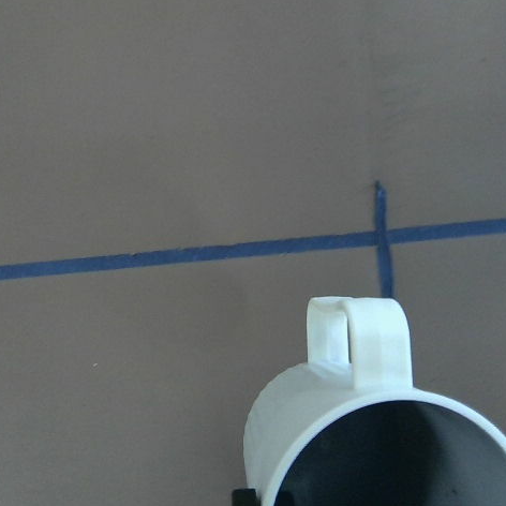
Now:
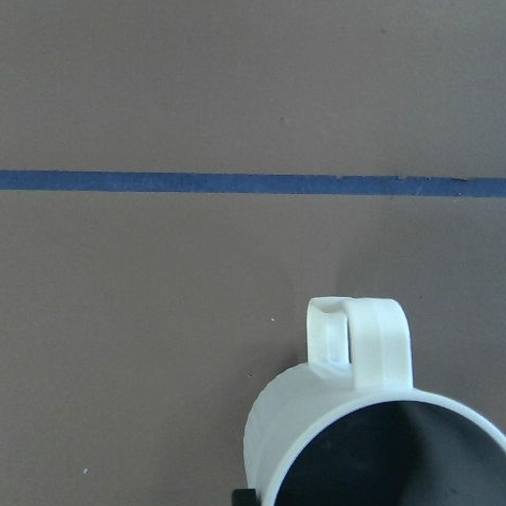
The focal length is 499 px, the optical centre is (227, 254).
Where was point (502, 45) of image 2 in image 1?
[254, 132]
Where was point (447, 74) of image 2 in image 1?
[211, 162]
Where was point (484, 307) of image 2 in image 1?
[255, 341]
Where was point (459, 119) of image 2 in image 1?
[223, 197]
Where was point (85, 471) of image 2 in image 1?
out of view
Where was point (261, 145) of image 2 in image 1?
[71, 235]
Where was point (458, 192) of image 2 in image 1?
[227, 255]
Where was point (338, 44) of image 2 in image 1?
[122, 149]
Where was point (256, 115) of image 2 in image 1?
[65, 212]
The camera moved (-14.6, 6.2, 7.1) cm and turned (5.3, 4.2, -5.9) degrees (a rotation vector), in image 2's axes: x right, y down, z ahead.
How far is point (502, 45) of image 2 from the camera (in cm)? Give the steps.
Same point in image 1: (254, 132)
Lens distortion: small
Corrected for the turn = (254, 132) rotated by (-5.3, -4.2, 5.9) degrees = (227, 182)
Shift in x = 227 - 502 = -275 px
Pixels from centre = 227 - 227 = 0 px
Depth = (focal length · move right - pixels from centre · move ahead) / shift = (499 · (-14.6) - 0 · 7.1) / (-275) = (-7285.4 - 0) / (-275) = -7285.4 / (-275) = 26.5 cm
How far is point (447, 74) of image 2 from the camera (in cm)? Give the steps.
Same point in image 1: (211, 162)
Lens distortion: small
Corrected for the turn = (211, 162) rotated by (-5.3, -4.2, 5.9) degrees = (182, 206)
Shift in x = 182 - 447 = -265 px
Pixels from centre = 182 - 227 = -45 px
Depth = (focal length · move right - pixels from centre · move ahead) / shift = (499 · (-14.6) - (-45) · 7.1) / (-265) = (-7285.4 - (-319.5)) / (-265) = -6965.9 / (-265) = 26.3 cm
